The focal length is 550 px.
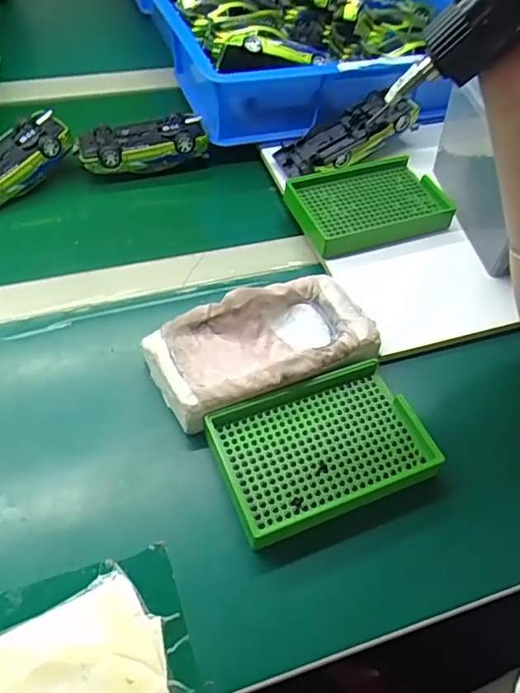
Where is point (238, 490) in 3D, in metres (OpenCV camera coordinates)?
(-0.014, 0.092, 0.346)

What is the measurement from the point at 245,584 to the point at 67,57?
99.2cm

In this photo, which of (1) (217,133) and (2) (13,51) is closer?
(1) (217,133)

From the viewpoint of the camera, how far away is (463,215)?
0.52 meters

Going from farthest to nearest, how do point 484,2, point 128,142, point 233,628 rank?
1. point 128,142
2. point 233,628
3. point 484,2

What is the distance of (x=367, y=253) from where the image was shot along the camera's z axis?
48.5 cm

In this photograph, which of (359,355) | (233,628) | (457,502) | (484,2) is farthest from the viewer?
(359,355)

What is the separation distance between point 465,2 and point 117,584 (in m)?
0.35

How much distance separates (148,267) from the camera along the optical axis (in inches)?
19.02

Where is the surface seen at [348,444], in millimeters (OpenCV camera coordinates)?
(61, 67, 372)

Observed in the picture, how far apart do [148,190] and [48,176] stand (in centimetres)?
10.4

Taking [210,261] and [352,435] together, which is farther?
[210,261]

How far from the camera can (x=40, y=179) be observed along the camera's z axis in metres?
0.55

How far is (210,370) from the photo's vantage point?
0.39 meters

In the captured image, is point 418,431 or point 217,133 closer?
point 418,431

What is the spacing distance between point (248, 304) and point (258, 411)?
0.278 ft

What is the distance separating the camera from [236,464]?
1.174 ft

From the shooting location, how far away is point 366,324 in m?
0.41

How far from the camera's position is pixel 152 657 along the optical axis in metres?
0.30

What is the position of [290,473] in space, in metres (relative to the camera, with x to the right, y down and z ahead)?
(0.020, 0.083, 0.356)

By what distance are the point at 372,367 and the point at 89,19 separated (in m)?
0.84

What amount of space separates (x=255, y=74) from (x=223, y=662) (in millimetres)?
475

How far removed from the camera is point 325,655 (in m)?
0.31
